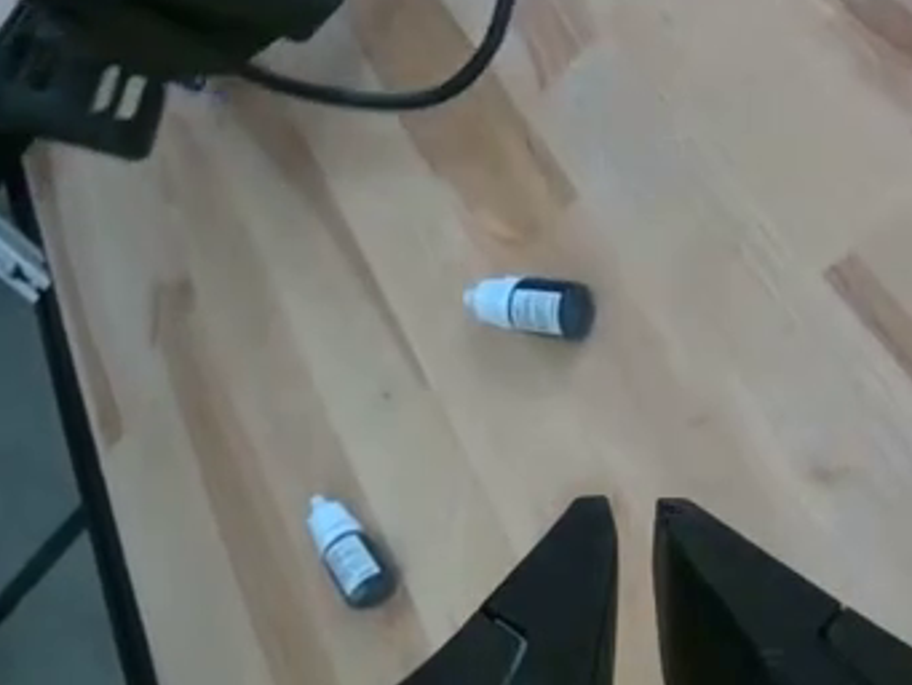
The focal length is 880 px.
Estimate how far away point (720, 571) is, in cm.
8.6
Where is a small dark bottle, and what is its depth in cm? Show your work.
Location: (536, 306)
Endpoints: (463, 297), (593, 313)
Span in the image = √((593 − 463)² + (313 − 297)²) = 131 px
Real span ≈ 4.6 cm
Distance from the camera = focal length × real span / span in the image = 880 × 4.6 / 131 = 30.9 cm
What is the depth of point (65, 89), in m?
0.31
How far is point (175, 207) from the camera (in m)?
0.44
